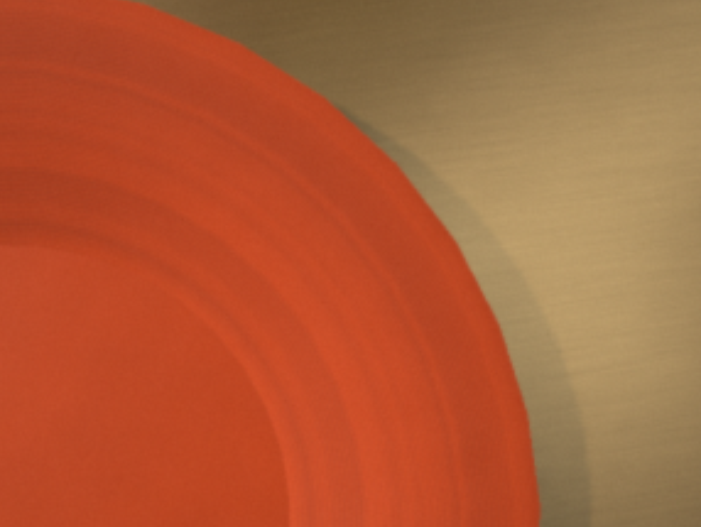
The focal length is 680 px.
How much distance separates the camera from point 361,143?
0.129 m

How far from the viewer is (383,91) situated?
0.511 feet

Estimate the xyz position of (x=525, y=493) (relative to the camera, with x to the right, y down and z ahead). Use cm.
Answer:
(3.2, 4.3, 13.4)

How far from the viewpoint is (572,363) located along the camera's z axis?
16.5cm

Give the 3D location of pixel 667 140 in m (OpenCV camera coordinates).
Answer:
(0.066, -0.025, 0.174)

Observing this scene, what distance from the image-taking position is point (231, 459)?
0.449 feet

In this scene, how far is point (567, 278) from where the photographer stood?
16.6 cm

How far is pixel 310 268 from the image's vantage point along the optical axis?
0.135m

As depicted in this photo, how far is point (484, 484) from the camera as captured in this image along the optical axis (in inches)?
5.32

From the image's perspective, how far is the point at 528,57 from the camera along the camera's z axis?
166 millimetres
